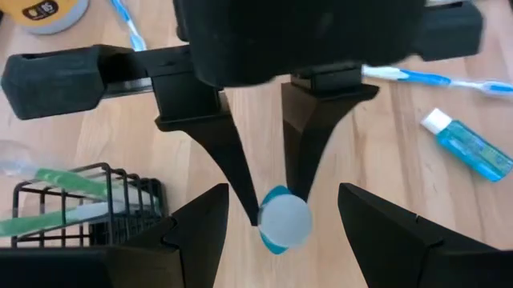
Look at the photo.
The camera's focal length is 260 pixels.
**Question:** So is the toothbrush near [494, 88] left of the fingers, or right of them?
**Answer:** Right, no doubt.

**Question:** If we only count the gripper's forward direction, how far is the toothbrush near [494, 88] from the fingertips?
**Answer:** The toothbrush near [494, 88]: 8 inches.

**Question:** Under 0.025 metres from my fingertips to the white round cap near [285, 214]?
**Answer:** yes

